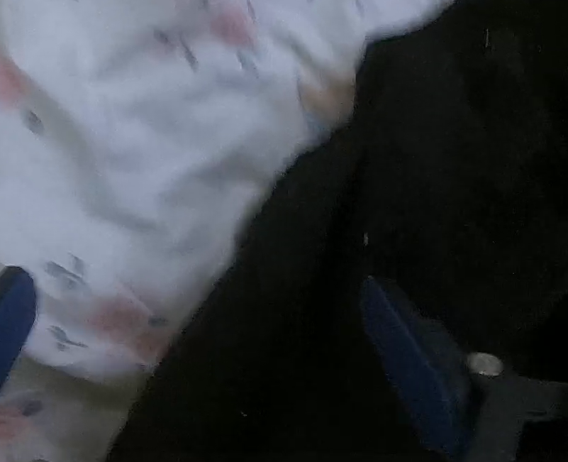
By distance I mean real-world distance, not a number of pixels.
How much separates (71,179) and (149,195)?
0.03m

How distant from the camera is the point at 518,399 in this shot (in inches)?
2.74

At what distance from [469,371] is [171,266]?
0.356ft

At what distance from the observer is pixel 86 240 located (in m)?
0.14

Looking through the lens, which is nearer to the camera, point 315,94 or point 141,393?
point 141,393

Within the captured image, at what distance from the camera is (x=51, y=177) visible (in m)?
0.14

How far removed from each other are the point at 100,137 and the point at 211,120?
4.3cm

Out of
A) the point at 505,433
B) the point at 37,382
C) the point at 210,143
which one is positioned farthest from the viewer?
the point at 210,143

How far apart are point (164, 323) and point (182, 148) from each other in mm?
65

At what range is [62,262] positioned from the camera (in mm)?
135

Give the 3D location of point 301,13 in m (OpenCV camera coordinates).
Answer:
(0.011, -0.096, 0.178)

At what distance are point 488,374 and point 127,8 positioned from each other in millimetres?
173

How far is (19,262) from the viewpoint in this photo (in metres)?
0.13

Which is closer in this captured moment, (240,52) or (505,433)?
(505,433)

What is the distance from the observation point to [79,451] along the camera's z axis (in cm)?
13.7

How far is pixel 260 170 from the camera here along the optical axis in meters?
0.17

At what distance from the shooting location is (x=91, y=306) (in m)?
0.14

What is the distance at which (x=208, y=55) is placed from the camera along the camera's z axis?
0.16 metres

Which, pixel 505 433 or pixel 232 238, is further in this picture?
pixel 232 238

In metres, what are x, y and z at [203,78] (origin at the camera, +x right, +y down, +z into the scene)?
(-0.030, -0.059, 0.161)

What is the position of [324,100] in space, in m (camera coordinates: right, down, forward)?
(0.018, -0.054, 0.179)

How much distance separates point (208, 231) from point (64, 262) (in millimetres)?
54

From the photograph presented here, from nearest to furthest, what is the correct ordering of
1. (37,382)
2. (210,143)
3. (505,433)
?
(505,433)
(37,382)
(210,143)
